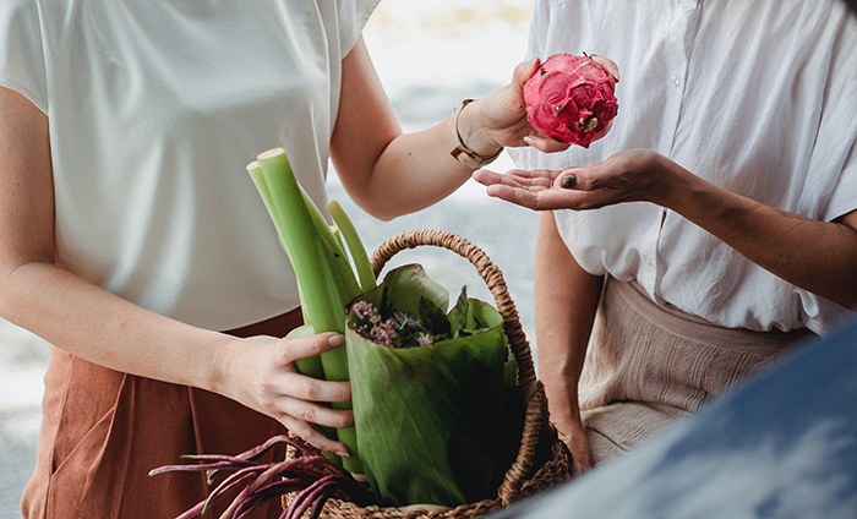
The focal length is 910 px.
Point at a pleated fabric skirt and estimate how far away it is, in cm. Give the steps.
Position in the image: (660, 366)
Endpoints: (579, 393), (804, 329)
Size in pixels = sqrt((804 - 579)^2 + (393 - 329)^2) = 234 px
True size: about 29.1 cm
Depth = focal length * true size / size in pixels = 910 * 29.1 / 234 = 113.2 cm
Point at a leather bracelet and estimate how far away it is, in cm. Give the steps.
Position in the image: (464, 149)
Endpoints: (452, 113), (479, 167)
Size in pixels = sqrt((479 - 452)^2 + (167 - 113)^2) = 60 px
True size: about 7.0 cm
Depth = focal length * true size / size in pixels = 910 * 7.0 / 60 = 106.2 cm
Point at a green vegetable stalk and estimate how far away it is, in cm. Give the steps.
Position in the image: (311, 271)
Endpoints: (277, 148), (360, 471)
Size in pixels = sqrt((360 - 277)^2 + (471 - 148)^2) = 333 px
True size: about 29.6 cm
Depth = focal length * true size / size in pixels = 910 * 29.6 / 333 = 80.9 cm
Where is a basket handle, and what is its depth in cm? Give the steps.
Position in the image: (511, 332)
Endpoints: (437, 231), (533, 462)
Size in pixels = sqrt((533 - 437)^2 + (462 - 231)^2) = 250 px
True size: about 21.9 cm
Depth = focal length * true size / size in pixels = 910 * 21.9 / 250 = 79.7 cm
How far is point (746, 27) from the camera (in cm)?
101.1
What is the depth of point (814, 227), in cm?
97.0
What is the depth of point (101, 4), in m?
0.896
